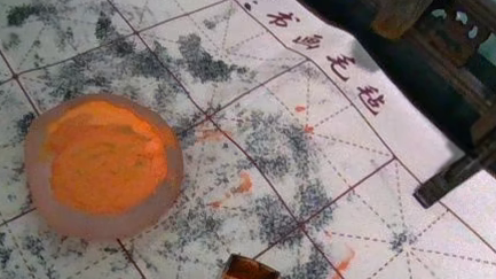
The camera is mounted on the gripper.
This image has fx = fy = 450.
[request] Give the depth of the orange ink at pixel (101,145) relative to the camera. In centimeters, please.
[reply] 28.2 centimeters
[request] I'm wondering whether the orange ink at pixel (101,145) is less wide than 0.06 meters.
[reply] nope
